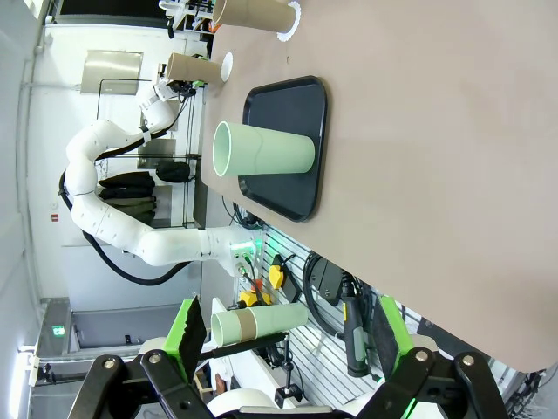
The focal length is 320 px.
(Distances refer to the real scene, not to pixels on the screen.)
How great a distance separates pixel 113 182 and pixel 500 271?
4213 mm

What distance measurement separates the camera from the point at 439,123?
0.321 m

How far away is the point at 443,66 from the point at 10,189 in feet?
14.126

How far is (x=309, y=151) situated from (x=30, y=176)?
14.608 ft

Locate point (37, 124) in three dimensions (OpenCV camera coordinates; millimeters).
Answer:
(-3232, -1252, 3155)

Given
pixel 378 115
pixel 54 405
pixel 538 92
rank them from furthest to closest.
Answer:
pixel 54 405 > pixel 378 115 > pixel 538 92

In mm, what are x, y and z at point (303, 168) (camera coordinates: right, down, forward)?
(40, -86, 540)

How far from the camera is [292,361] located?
88.3 cm

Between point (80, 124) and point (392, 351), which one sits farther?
point (80, 124)

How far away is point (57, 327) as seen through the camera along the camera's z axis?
3.468 m

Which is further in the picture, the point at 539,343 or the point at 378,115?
the point at 378,115

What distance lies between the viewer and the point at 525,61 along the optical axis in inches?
8.46

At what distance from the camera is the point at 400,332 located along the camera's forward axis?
10.8 cm

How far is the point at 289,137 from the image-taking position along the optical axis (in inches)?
20.12

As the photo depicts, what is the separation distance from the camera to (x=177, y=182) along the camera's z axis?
448.9cm

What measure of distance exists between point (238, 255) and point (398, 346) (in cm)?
97.1

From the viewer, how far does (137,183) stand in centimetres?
383.1

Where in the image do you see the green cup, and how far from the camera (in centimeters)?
(262, 149), 47.4 centimeters
